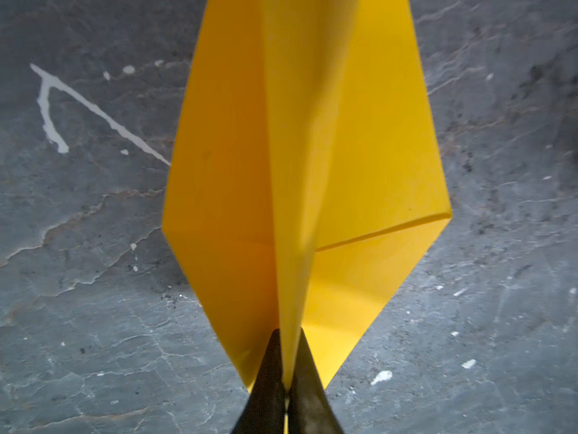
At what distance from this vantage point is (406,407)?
0.153m

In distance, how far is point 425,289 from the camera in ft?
0.397

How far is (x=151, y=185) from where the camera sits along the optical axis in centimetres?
8.9

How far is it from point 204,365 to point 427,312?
116 mm

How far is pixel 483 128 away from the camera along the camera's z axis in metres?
0.094

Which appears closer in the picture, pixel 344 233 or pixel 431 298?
pixel 344 233

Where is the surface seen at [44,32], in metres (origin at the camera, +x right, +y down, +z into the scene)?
(-0.074, -0.052, 0.069)

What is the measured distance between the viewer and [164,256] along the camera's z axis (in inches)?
3.95

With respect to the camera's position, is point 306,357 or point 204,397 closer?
point 306,357

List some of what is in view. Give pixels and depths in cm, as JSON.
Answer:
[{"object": "wings", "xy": [376, 168], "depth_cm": 7.2}]

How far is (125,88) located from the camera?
0.077 meters

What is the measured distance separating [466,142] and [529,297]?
94 millimetres

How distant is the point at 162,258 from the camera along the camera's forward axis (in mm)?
101

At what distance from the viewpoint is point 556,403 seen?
169 mm

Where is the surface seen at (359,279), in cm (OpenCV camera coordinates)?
(2.5, 2.0, 8.6)

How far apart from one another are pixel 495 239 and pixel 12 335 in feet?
0.724

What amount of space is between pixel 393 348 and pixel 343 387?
0.115 feet
